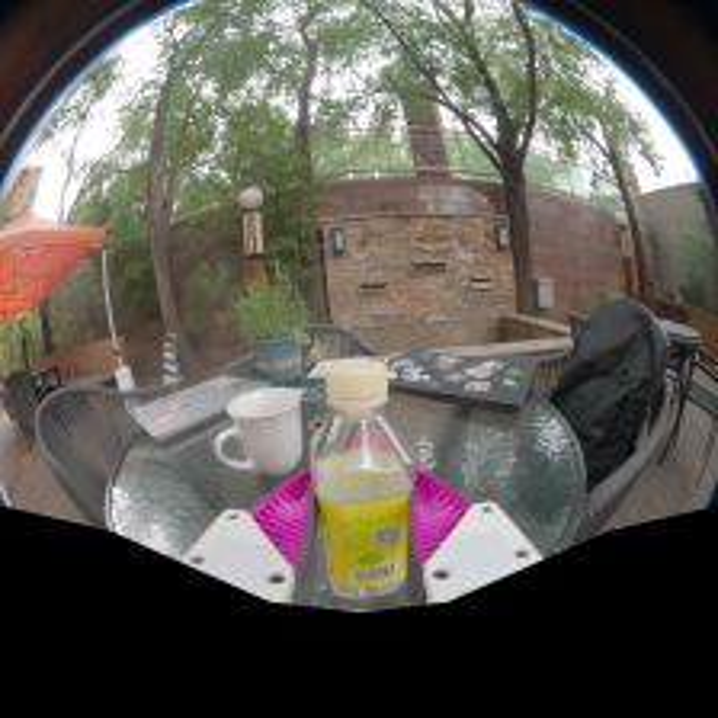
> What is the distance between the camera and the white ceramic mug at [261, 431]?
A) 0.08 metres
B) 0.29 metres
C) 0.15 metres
B) 0.29 metres
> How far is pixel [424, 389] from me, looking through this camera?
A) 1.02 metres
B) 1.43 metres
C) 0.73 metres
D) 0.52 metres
D) 0.52 metres
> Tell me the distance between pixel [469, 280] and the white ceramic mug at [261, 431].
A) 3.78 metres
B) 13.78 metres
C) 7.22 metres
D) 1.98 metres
A) 3.78 metres
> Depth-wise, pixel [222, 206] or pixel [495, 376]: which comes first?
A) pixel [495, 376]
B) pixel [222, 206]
A) pixel [495, 376]
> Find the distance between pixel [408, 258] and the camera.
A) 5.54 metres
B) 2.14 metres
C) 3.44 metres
C) 3.44 metres
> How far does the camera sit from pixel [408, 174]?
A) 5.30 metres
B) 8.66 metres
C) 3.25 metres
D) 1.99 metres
C) 3.25 metres
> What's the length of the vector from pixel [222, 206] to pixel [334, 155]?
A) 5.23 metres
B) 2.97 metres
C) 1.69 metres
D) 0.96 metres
C) 1.69 metres
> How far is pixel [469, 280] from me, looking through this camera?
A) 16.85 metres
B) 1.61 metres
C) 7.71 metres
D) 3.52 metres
D) 3.52 metres
